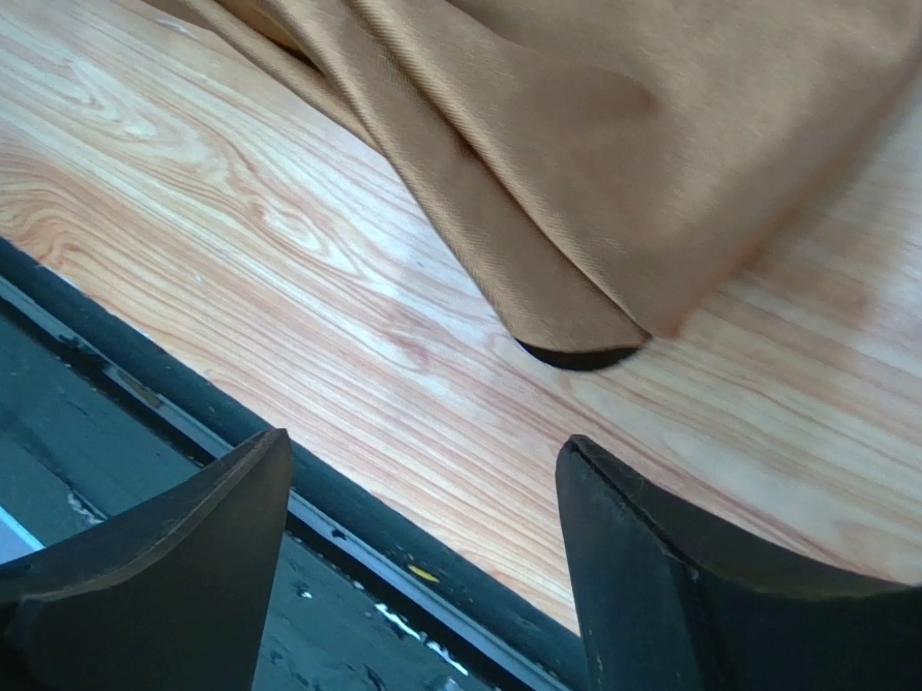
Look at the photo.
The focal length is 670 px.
the cloth located at (608, 132) offset from the fingertips along pointing direction ... 5.7 centimeters
the cloth located at (608, 132) side relative to gripper (left/right) ... right
